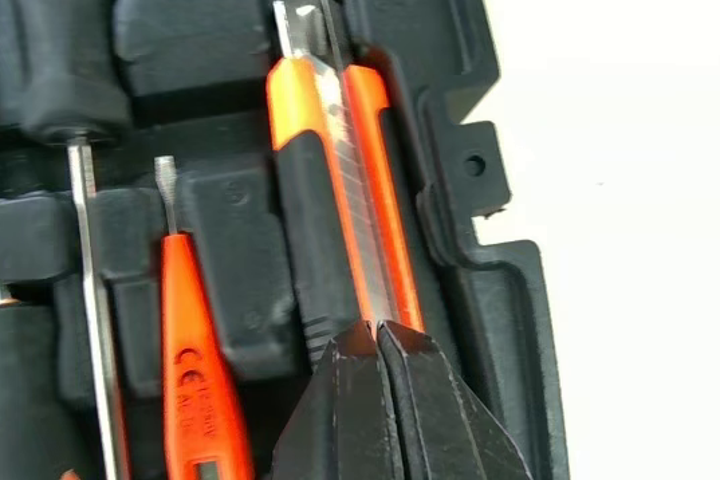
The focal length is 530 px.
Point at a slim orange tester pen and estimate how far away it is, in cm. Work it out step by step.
Location: (192, 393)
Opposite edges: (164, 391), (232, 381)
Size in the image = sqrt((232 - 164)^2 + (391 - 381)^2) = 69 px
Physical size ≈ 1.5 cm
Distance from the camera = focal length * physical size / size in the image = 530 * 1.5 / 69 = 11.5 cm
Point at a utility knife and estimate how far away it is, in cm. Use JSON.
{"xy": [333, 191], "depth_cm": 11.6}
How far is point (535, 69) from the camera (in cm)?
13.4
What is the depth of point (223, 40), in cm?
12.2
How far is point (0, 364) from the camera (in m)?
0.11
